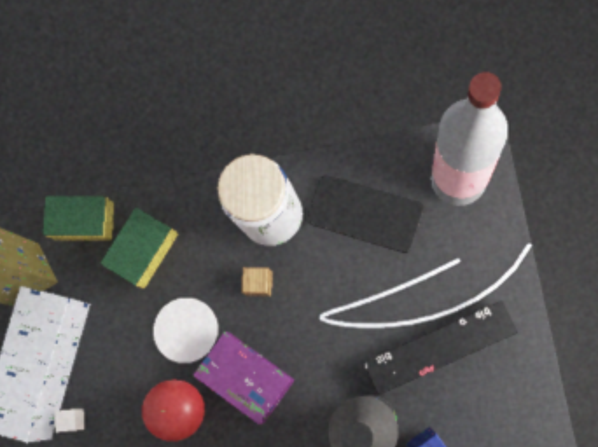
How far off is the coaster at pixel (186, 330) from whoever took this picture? 98.8 centimeters
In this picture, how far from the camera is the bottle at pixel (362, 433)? 63.8 centimeters
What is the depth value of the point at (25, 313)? 96.0 centimeters
